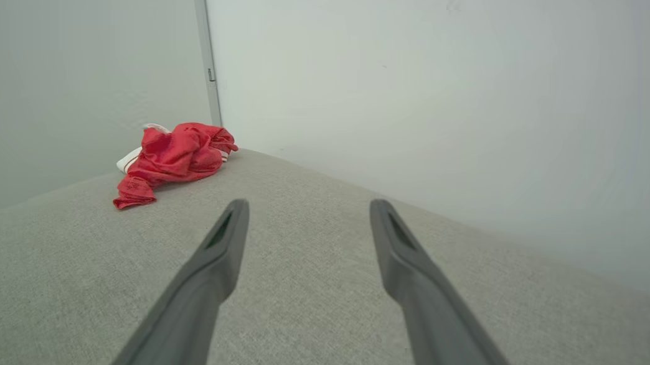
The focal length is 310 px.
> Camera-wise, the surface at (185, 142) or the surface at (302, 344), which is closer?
surface at (302, 344)
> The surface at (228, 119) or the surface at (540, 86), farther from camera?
surface at (228, 119)
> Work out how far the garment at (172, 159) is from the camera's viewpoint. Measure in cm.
40.0
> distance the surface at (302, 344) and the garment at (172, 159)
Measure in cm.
30.9
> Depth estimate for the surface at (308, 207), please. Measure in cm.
37.3
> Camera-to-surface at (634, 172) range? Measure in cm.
38.2
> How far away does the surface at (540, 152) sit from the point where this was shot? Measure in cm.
43.8
